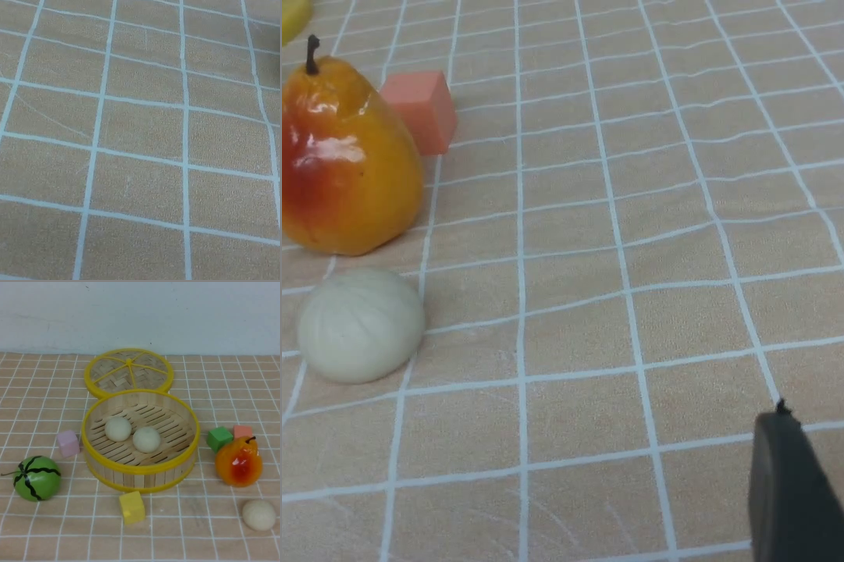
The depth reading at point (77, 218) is 24.2 centimeters.
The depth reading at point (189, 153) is 28.7 centimeters.
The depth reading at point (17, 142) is 26.4 centimeters.
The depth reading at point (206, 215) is 26.1 centimeters.
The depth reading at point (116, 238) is 24.0 centimeters.
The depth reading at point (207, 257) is 24.5 centimeters.
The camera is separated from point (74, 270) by 22.4 centimeters.
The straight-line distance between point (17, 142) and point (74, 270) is 7.3 centimeters.
